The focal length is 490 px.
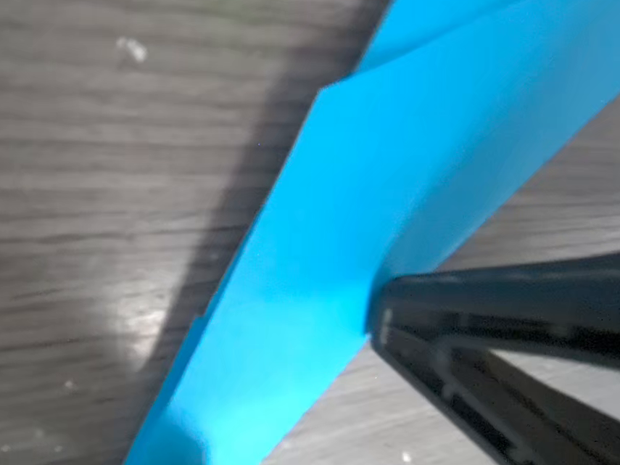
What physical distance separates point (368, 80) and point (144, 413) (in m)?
0.070

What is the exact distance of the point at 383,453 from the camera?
0.448 ft

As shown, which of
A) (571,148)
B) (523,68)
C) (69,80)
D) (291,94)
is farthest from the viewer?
(571,148)

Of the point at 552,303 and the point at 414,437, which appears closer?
the point at 552,303

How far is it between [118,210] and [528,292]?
6.9 centimetres

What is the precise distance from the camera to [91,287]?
2.94 inches

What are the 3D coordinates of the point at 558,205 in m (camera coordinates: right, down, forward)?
(0.061, -0.006, 0.145)

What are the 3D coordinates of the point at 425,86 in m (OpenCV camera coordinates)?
(0.020, -0.026, 0.100)

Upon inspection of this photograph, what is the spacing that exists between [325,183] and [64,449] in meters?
0.066

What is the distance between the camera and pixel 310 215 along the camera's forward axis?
0.094 m

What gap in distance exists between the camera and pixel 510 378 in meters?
0.108

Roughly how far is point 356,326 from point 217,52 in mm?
62

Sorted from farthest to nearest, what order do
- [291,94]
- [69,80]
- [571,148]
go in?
[571,148] → [291,94] → [69,80]

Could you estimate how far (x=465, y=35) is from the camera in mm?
101

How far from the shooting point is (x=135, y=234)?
0.252 feet

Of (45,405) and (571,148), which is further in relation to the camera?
(571,148)

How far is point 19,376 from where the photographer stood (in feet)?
0.234

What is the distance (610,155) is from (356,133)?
89 mm

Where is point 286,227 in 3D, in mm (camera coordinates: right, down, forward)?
(-5, -1, 91)

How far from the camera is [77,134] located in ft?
0.218

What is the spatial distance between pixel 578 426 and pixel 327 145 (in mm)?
69

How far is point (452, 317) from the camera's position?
101 millimetres

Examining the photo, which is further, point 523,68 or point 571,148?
point 571,148
